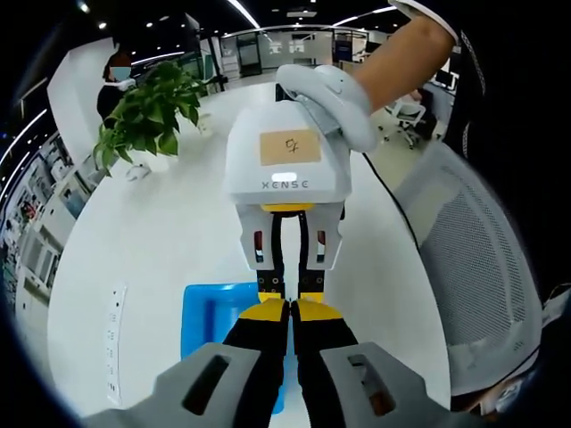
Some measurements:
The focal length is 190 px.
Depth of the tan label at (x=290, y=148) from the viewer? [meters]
0.077

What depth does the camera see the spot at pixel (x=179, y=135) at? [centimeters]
71.5

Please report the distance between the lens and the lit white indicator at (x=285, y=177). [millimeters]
77

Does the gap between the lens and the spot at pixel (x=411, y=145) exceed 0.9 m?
yep

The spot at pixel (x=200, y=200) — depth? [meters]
0.400

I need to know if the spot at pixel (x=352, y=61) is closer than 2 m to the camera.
nope

